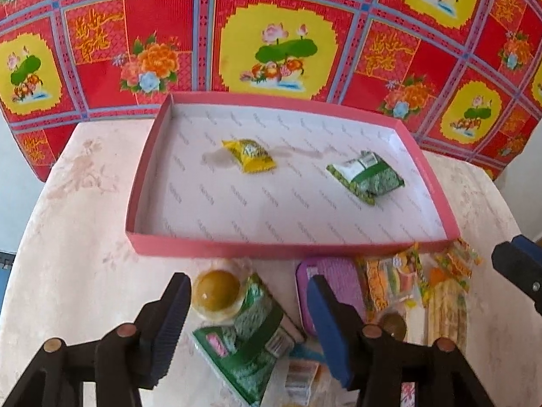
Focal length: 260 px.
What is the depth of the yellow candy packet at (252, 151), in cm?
24.2
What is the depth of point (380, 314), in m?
0.159
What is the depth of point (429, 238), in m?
0.225
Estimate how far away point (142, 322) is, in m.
0.078
